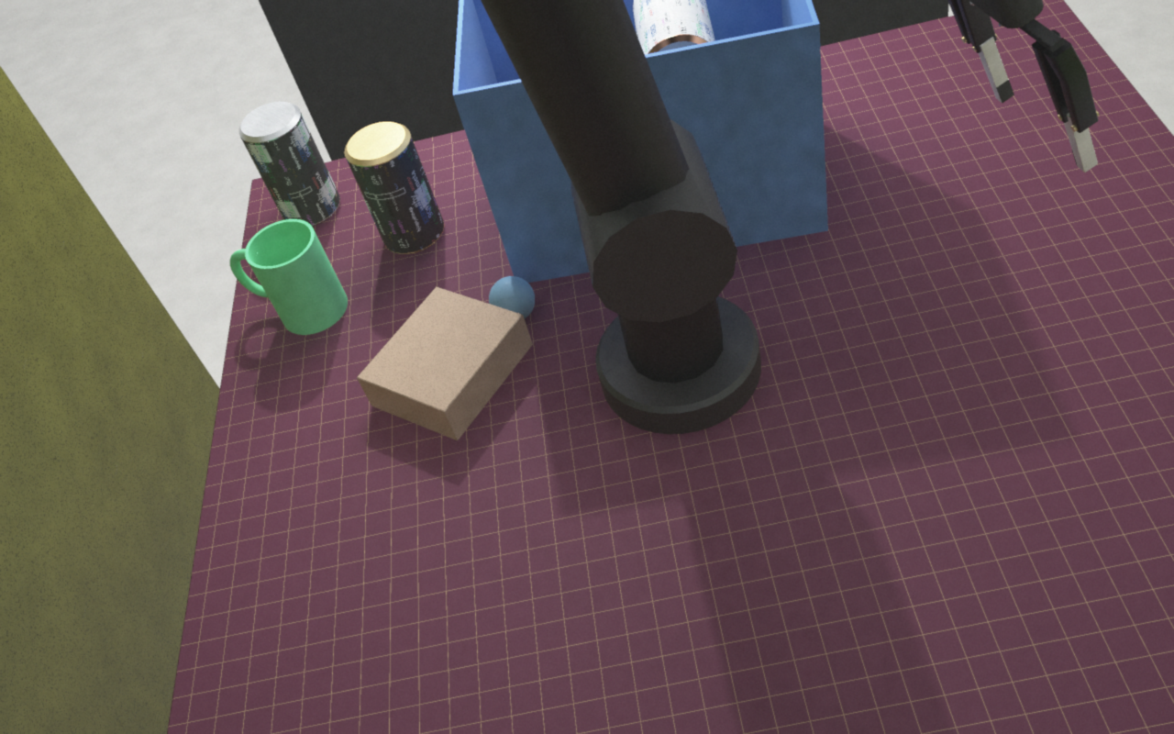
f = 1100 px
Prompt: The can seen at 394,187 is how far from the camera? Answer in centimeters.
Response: 106.3

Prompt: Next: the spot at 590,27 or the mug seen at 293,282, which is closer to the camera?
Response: spot at 590,27

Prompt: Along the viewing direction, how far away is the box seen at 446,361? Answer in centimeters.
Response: 95.9

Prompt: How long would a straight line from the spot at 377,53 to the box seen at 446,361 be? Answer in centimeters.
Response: 77.2

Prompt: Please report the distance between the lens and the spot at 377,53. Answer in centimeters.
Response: 156.8

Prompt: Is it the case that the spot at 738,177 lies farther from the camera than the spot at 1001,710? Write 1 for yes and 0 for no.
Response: 1

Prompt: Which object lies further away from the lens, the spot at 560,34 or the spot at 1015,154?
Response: spot at 1015,154

